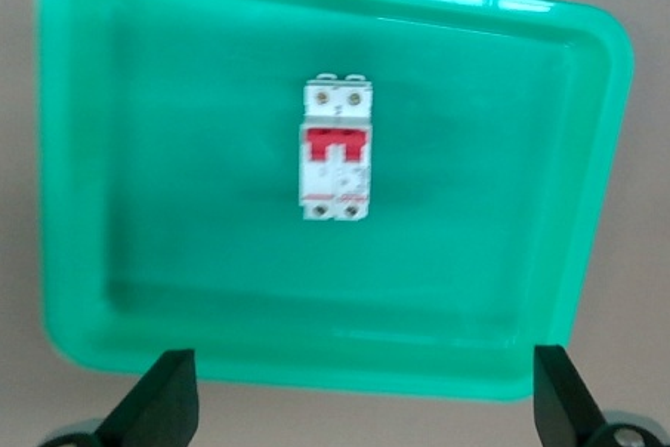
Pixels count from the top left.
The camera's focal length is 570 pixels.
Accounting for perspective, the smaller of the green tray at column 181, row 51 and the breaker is the breaker.
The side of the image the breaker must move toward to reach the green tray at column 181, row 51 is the left.
